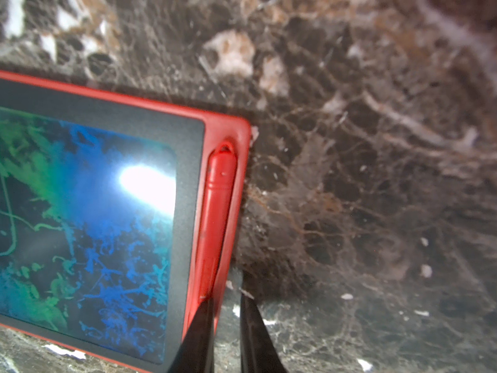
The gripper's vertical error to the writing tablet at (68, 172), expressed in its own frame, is 5.5 centimeters up.
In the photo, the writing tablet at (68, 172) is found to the left of the gripper.
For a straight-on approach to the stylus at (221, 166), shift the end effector 0.1 centimeters to the left and 6.3 centimeters up.
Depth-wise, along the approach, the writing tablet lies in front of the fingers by 1.7 centimeters.
